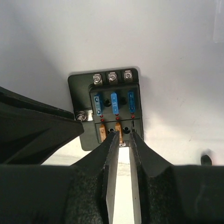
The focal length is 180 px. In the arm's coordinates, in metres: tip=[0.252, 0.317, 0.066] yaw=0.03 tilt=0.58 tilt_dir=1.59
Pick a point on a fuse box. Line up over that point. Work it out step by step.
Fuse box: pixel (112, 109)
Spot straight below the gripper: (121, 121)
Gap right in the image ≈ -0.009 m
Gap up in the image ≈ 0.013 m
Image right, in the arm's axes = (cos(yaw), sin(yaw)) = (cos(0.03), sin(0.03)) = (1.000, 0.030)
Image up, in the arm's axes = (-sin(yaw), cos(yaw)) = (-0.030, 1.000)
Move = gap right × image right + gap up × image up = -0.009 × (1.000, 0.030) + 0.013 × (-0.030, 1.000) = (-0.009, 0.013) m
New position = tip + move = (0.252, 0.317) + (-0.009, 0.013) = (0.243, 0.330) m
Length of the move = √((-0.009)² + 0.013²) = 0.016 m
Already lined up (within 0.02 m)? 0.016 < 0.02, so yes
